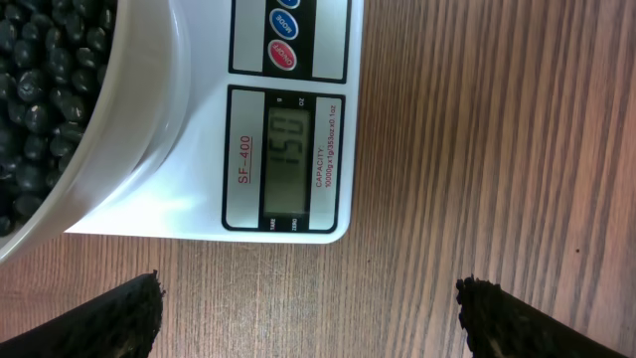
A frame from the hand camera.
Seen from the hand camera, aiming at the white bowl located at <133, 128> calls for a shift up.
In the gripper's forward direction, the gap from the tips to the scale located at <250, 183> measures 0.066 m.
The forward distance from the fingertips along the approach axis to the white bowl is 0.015 m.
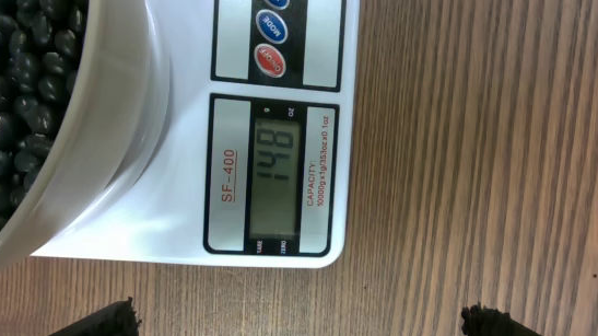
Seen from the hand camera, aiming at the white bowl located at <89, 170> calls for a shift up.
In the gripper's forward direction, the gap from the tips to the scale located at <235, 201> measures 0.066 m.
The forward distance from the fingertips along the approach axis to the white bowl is 0.008 m.
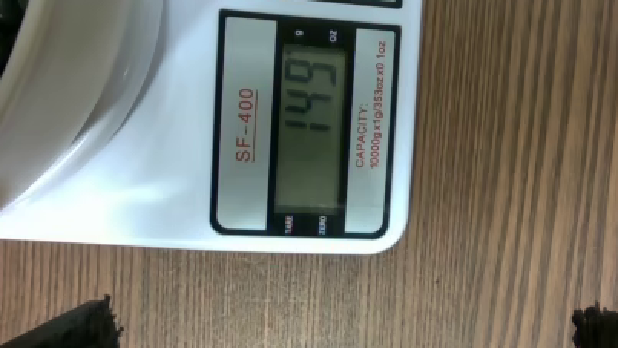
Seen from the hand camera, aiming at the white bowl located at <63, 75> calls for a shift up.
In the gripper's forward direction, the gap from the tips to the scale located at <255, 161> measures 0.066 m.
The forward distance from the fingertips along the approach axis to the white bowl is 0.009 m.
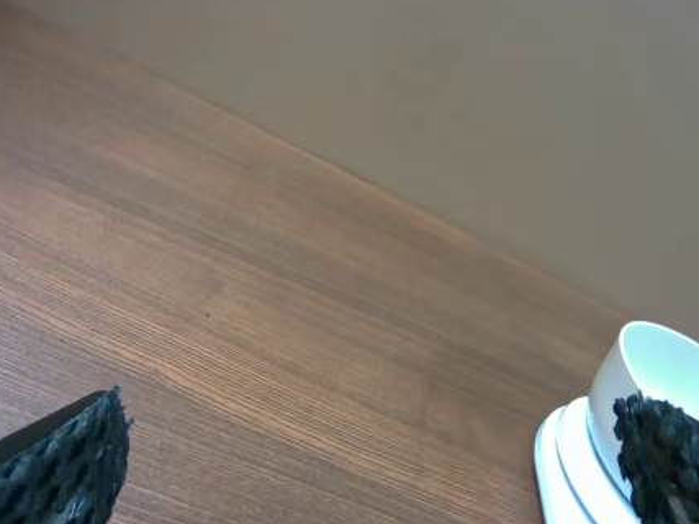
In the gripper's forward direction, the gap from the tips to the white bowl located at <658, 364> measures 0.236 m.
